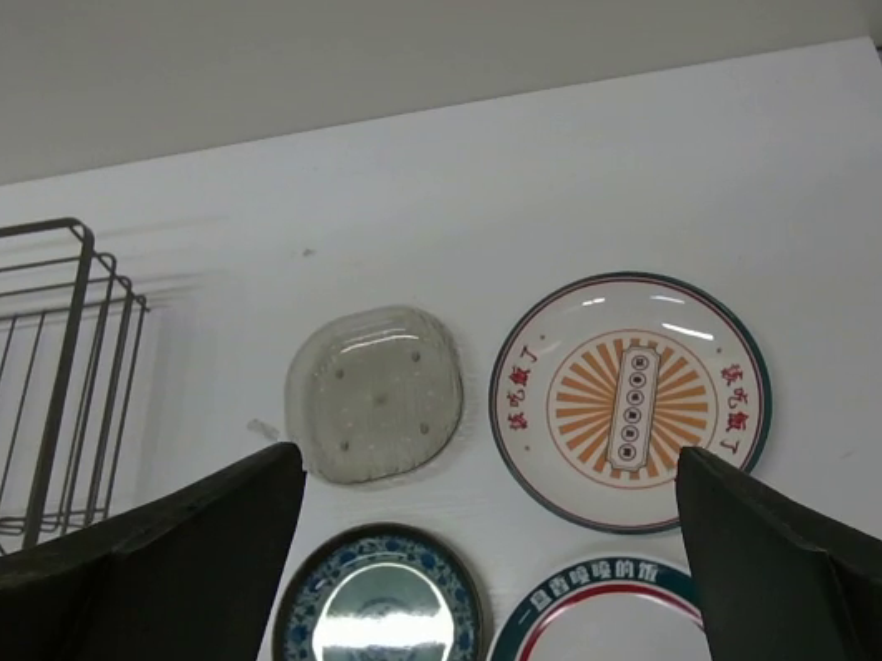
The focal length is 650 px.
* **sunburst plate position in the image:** x=630, y=399
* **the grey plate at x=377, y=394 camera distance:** 20.7 inches
